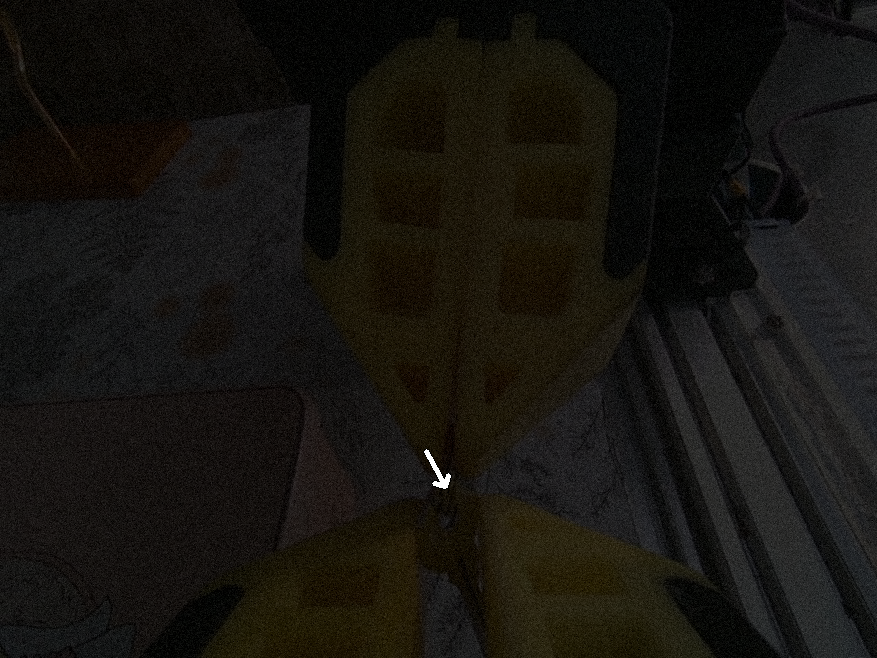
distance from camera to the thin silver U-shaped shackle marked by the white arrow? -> Approximately 0.082 metres
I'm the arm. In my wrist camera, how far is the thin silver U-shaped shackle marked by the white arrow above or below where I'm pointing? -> Up 0.015 metres
